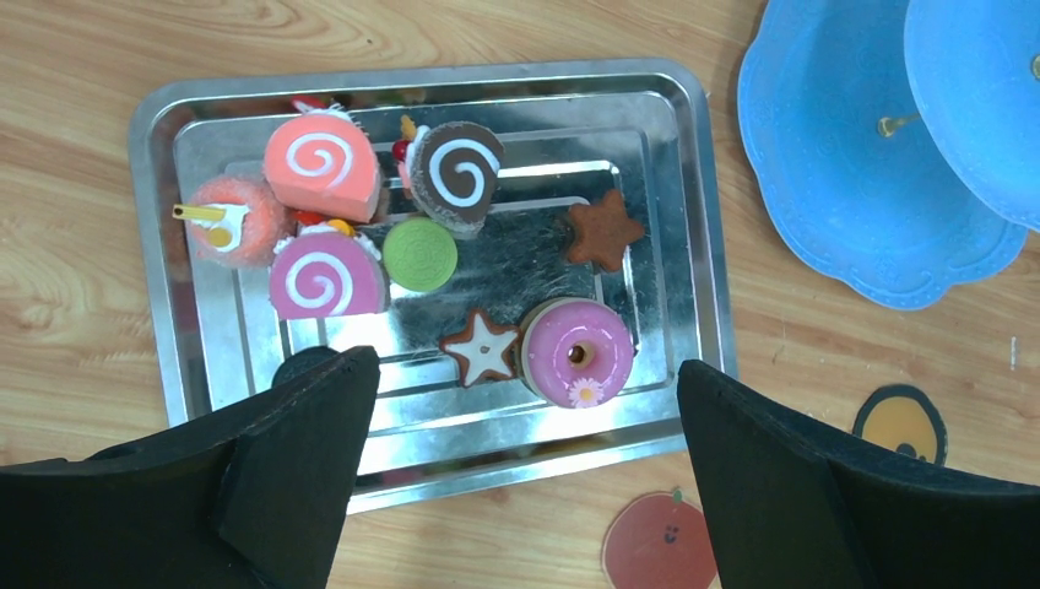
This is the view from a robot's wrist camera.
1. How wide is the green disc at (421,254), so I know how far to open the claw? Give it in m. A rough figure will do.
0.04 metres
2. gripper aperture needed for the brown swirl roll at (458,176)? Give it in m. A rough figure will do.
0.05 metres
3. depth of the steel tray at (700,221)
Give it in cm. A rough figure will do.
35 centimetres
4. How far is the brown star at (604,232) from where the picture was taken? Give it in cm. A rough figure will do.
33 centimetres
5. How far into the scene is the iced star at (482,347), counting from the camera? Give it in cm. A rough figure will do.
32 centimetres
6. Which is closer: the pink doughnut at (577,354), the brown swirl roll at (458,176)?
the brown swirl roll
